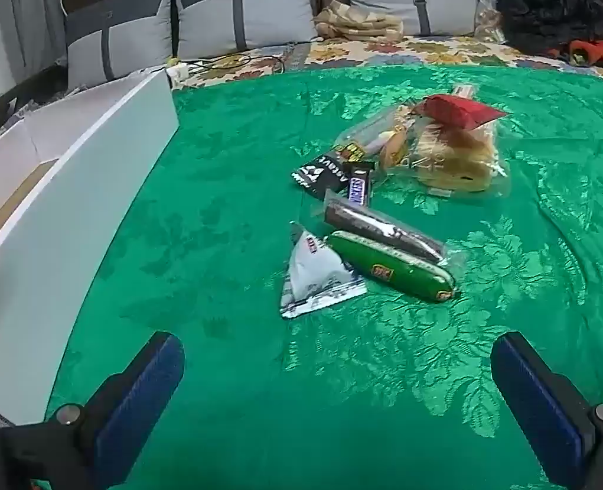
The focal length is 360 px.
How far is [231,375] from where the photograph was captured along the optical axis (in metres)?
0.217

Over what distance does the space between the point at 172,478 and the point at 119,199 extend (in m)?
0.286

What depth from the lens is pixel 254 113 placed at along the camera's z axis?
53.3 cm

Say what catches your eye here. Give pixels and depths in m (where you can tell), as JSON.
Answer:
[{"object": "black packet", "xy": [322, 175], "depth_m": 0.347}, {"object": "red packet", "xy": [460, 110], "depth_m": 0.269}, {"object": "clear-wrapped brown bar", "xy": [381, 229]}, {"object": "green sausage pack", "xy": [393, 267], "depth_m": 0.240}, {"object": "open white cardboard box", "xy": [53, 226], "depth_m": 0.242}, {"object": "green cloth", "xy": [591, 346], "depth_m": 0.181}]

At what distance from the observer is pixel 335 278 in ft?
0.805

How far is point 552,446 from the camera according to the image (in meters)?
0.061

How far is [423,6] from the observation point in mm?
1145

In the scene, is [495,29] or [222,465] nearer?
[222,465]

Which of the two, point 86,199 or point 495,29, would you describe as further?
point 495,29

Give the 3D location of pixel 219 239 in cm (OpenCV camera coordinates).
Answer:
(-7.2, -0.5, 31.7)

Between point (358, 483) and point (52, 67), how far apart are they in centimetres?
199.7

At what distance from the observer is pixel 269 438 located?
18.3 centimetres

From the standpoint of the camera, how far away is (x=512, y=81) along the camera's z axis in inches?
21.82

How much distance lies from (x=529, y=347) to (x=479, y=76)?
66.3cm

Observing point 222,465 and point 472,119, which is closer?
point 222,465

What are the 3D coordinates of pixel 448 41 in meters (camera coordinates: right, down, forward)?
(0.539, -0.764, 1.132)

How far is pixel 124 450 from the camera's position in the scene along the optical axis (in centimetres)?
7.1

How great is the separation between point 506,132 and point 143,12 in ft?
4.933
